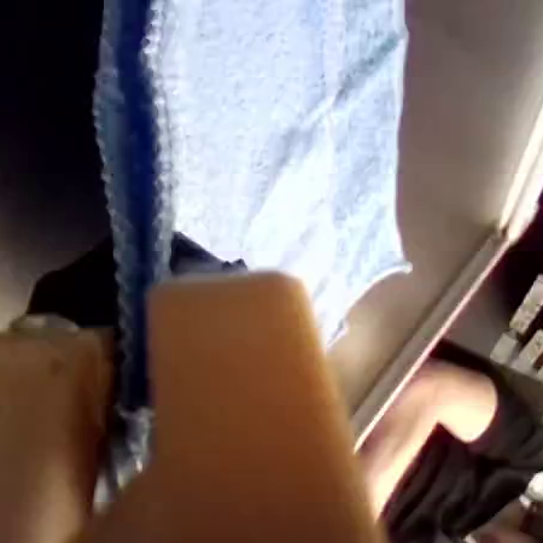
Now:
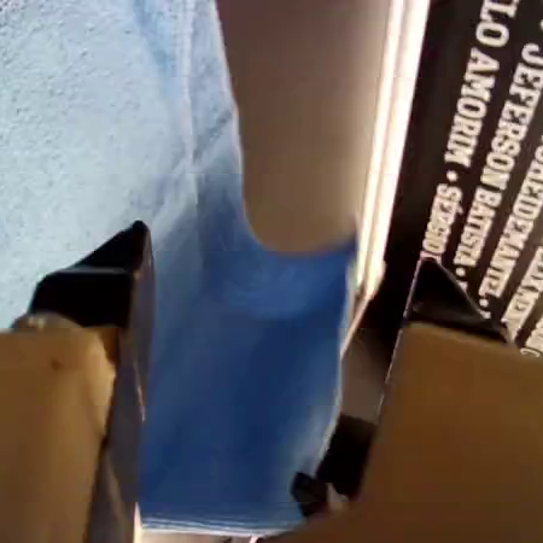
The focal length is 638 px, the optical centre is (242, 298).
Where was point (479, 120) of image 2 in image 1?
out of view
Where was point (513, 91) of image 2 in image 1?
out of view
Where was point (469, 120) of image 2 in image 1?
out of view
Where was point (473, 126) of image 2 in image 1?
out of view
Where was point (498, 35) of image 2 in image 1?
out of view
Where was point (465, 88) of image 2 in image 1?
out of view
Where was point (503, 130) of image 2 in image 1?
out of view
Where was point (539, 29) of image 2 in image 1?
out of view
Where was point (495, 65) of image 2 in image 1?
out of view
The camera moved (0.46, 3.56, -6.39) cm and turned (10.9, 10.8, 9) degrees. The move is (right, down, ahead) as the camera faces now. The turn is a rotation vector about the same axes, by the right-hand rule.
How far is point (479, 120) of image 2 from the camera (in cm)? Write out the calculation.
Match in image 1: out of view, so can't triangulate
Depth ≈ 63.1 cm
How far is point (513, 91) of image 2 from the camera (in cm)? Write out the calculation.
Match in image 1: out of view, so can't triangulate
Depth ≈ 58.7 cm
